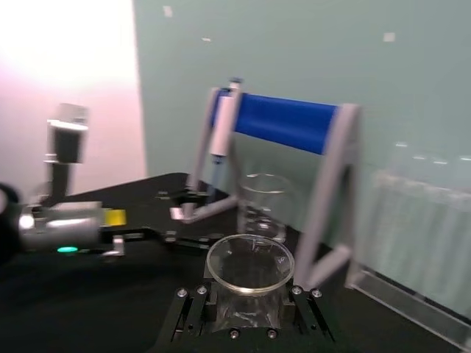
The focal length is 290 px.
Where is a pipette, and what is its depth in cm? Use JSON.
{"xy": [228, 108], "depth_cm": 49.6}
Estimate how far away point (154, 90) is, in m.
0.920
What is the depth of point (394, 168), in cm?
37.5
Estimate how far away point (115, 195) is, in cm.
70.8
